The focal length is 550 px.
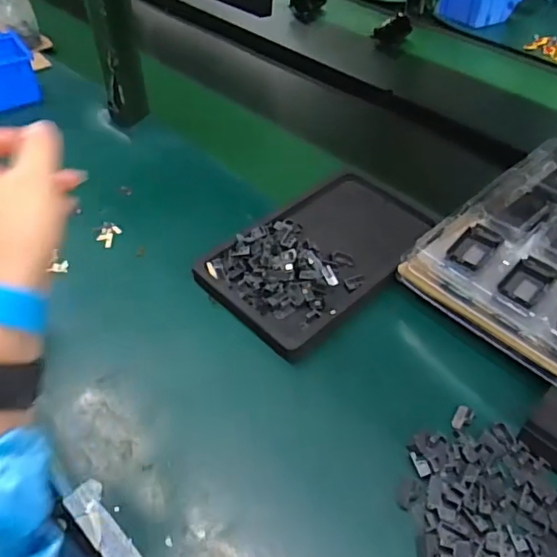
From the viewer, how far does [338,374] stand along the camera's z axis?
1.662 ft

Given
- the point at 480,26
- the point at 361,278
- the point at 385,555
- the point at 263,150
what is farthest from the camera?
the point at 480,26

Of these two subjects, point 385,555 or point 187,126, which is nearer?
point 385,555

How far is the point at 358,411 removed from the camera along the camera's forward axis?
47.8 centimetres

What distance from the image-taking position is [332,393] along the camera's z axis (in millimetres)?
496

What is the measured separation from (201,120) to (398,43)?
0.480m

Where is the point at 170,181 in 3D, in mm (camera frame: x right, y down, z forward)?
(-137, -125, 708)

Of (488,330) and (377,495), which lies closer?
(377,495)

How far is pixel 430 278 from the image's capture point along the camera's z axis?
0.515 m

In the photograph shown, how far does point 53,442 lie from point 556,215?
0.528 metres

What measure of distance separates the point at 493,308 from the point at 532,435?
4.28 inches

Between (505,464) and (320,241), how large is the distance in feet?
0.971

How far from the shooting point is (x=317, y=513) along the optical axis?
1.390 ft

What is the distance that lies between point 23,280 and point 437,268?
35.3 centimetres

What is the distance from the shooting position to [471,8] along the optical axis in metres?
1.092

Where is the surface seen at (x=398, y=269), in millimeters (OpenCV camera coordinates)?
(120, -9, 547)

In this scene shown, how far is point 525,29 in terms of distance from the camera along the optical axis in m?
1.324

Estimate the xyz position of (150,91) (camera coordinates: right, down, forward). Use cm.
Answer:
(-19.3, -28.2, 83.6)

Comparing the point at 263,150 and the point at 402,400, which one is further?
the point at 263,150

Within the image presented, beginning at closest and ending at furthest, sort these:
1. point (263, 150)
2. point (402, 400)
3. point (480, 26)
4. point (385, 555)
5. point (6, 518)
point (6, 518)
point (385, 555)
point (402, 400)
point (263, 150)
point (480, 26)

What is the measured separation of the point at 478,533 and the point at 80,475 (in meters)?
0.303

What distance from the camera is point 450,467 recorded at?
431 mm

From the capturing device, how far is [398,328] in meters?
0.527
